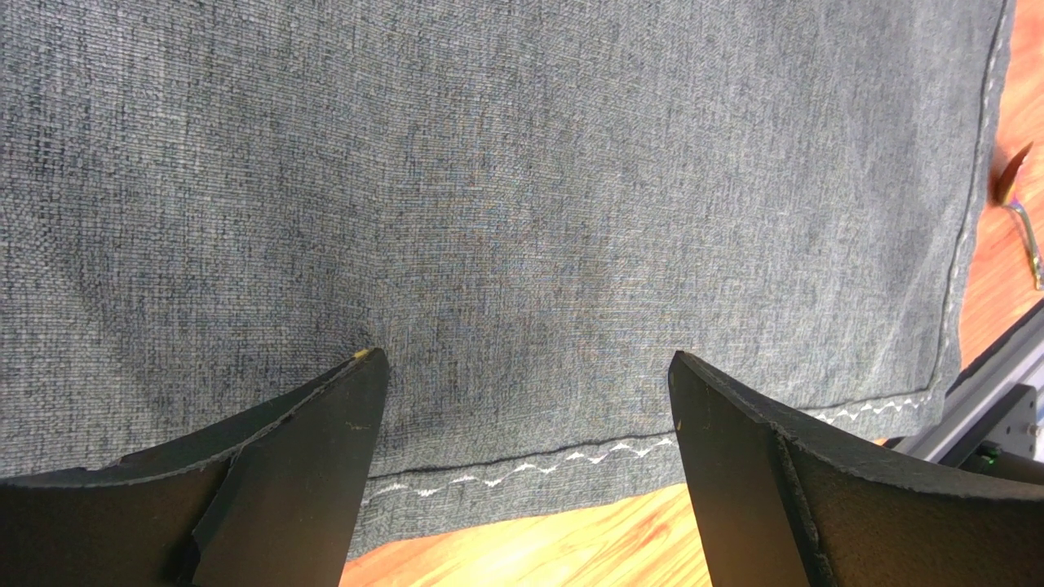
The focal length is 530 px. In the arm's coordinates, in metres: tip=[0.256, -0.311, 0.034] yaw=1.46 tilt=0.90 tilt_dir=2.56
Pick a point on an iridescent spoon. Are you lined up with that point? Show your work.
Iridescent spoon: at (1006, 182)
Going straight down, the gripper lands at: (487, 349)
Offset right in the picture ≈ 0.375 m
Offset up in the picture ≈ 0.080 m
Picture right, in the arm's axes = (cos(yaw), sin(yaw)) = (cos(1.46), sin(1.46)) = (0.111, 0.994)
Picture up, in the arm's axes = (-sin(yaw), cos(yaw)) = (-0.994, 0.111)
Move = offset right * picture right + offset up * picture up = 0.375 * (0.111, 0.994) + 0.080 * (-0.994, 0.111) = (-0.038, 0.382) m
Target = tip + move = (0.256, -0.311) + (-0.038, 0.382) = (0.218, 0.071) m
Distance to move = sqrt((-0.038)^2 + 0.382^2) = 0.384 m
Lined up (within 0.02 m)? 0.384 >= 0.02, so no
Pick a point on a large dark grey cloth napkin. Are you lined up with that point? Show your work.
Large dark grey cloth napkin: at (534, 192)
Going straight down, the gripper lands at: (487, 349)
Offset right in the picture ≈ 0.016 m
Offset up in the picture ≈ 0.051 m
Picture right, in the arm's axes = (cos(yaw), sin(yaw)) = (cos(1.46), sin(1.46)) = (0.111, 0.994)
Picture up, in the arm's axes = (-sin(yaw), cos(yaw)) = (-0.994, 0.111)
Move = offset right * picture right + offset up * picture up = 0.016 * (0.111, 0.994) + 0.051 * (-0.994, 0.111) = (-0.049, 0.022) m
Target = tip + move = (0.256, -0.311) + (-0.049, 0.022) = (0.207, -0.289) m
Distance to move = sqrt((-0.049)^2 + 0.022^2) = 0.054 m
Lined up (within 0.02 m)? 0.054 >= 0.02, so no
